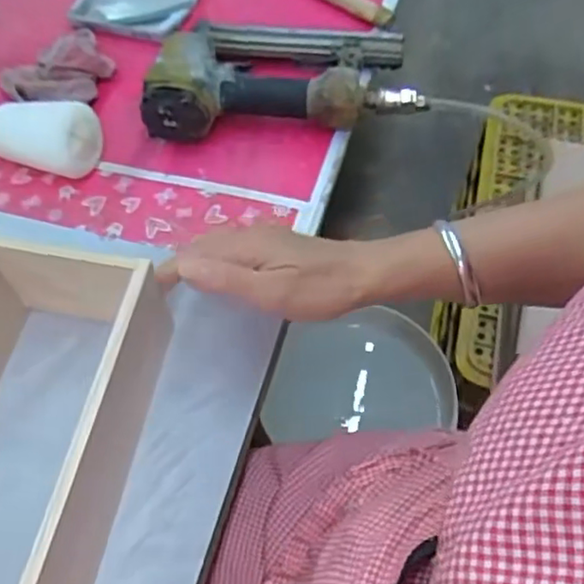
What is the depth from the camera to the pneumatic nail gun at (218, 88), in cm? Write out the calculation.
Edge pixels: (143, 121), (421, 94)
Real size across the line of sight ≈ 26.3 cm
Size in the image = √((421 - 143)² + (121 - 94)²) = 279 px
Focal length ≈ 620 px
Distance from the camera = focal length × real size / size in the image = 620 × 26.3 / 279 = 58.4 cm
